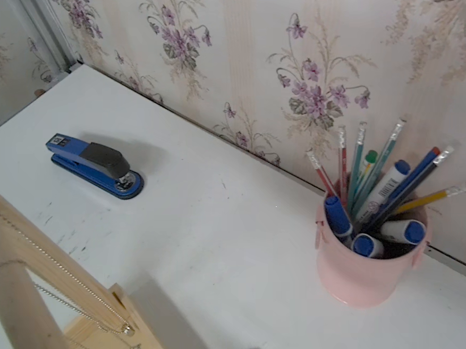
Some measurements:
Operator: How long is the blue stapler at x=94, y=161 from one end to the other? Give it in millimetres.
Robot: 150 millimetres
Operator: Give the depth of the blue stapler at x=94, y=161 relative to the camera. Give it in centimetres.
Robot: 46.4 centimetres
